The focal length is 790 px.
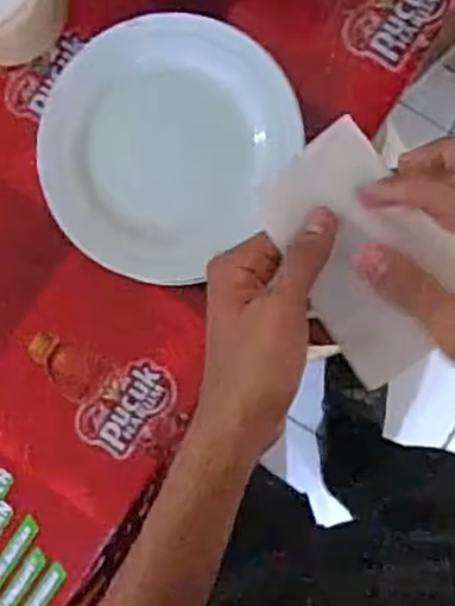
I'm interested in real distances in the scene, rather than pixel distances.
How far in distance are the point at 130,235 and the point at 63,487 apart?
252 mm

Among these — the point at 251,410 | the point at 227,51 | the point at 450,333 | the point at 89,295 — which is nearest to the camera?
the point at 450,333

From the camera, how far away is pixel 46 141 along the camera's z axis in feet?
2.269

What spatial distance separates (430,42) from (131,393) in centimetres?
42.4

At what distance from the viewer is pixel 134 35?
678 mm

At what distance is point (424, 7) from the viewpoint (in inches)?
29.13

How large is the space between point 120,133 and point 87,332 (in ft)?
0.625

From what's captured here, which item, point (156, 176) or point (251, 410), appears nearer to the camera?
point (251, 410)

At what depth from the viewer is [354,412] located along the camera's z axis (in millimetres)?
1470

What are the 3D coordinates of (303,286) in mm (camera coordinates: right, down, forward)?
(38, -7, 399)

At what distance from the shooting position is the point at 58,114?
2.250 ft

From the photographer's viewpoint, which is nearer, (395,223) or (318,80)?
(395,223)

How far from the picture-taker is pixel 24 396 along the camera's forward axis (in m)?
0.759

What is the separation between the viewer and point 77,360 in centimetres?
75.8

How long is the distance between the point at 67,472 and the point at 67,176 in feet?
0.913

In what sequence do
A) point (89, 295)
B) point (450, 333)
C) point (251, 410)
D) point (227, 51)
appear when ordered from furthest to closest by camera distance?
1. point (89, 295)
2. point (227, 51)
3. point (251, 410)
4. point (450, 333)

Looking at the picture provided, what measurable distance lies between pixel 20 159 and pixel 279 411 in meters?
0.470

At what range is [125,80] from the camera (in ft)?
2.235

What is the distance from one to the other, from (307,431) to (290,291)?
1117 millimetres

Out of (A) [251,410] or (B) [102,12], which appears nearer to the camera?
(A) [251,410]

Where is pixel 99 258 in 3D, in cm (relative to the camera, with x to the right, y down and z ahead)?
(-11.3, -3.8, 70.1)

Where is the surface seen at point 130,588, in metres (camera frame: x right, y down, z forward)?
(-0.049, 0.144, 0.388)

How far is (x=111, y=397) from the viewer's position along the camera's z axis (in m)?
0.753
